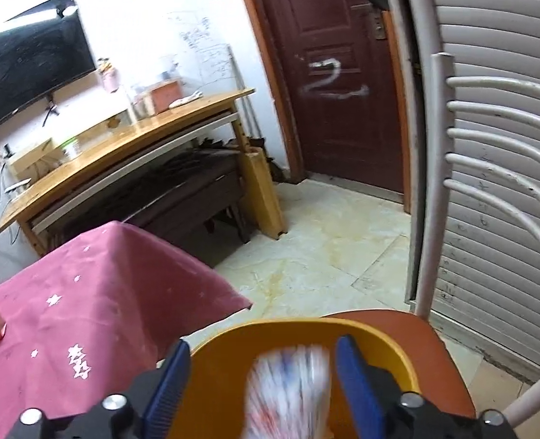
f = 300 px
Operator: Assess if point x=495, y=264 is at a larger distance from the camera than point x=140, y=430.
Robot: Yes
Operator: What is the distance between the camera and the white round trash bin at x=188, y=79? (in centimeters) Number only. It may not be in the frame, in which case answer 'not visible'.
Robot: not visible
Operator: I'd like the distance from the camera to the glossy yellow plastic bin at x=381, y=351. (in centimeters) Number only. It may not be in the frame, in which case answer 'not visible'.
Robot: 23.1
